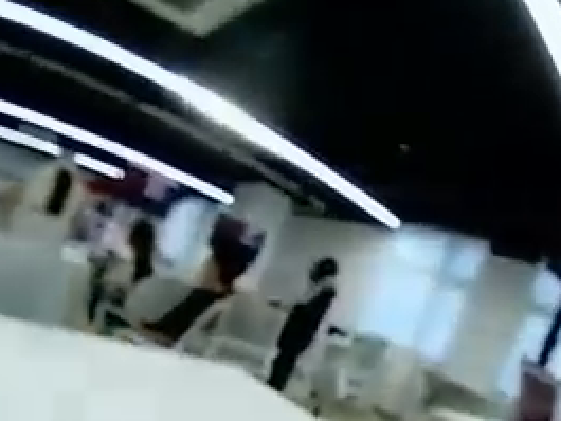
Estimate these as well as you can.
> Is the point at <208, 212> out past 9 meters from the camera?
No
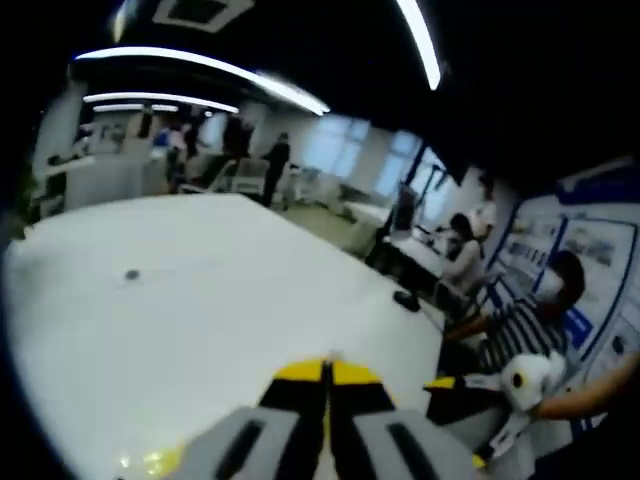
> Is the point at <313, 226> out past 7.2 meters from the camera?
No
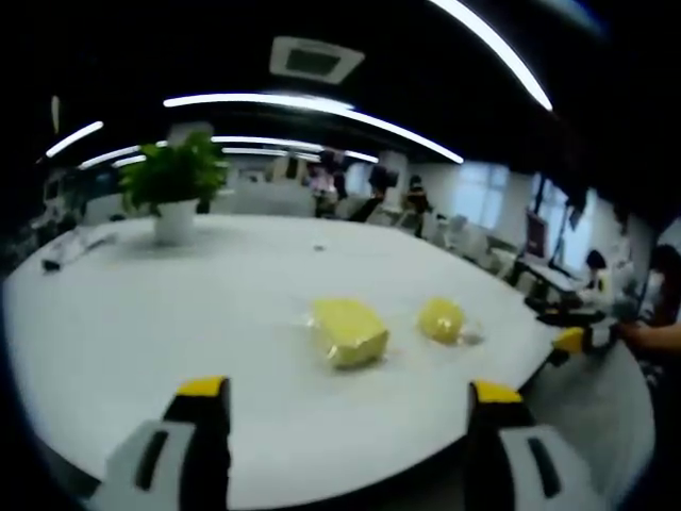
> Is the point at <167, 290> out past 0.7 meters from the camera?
No
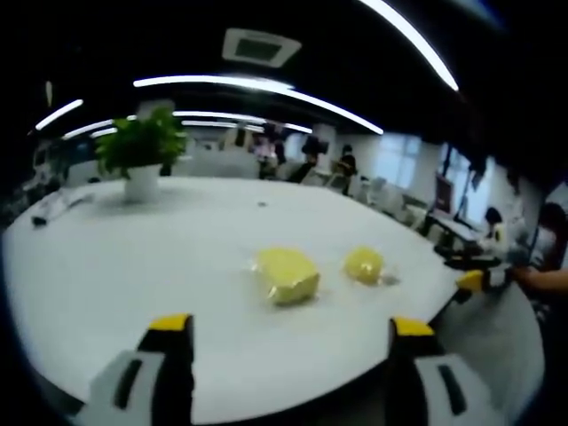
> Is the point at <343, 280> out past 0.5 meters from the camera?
No
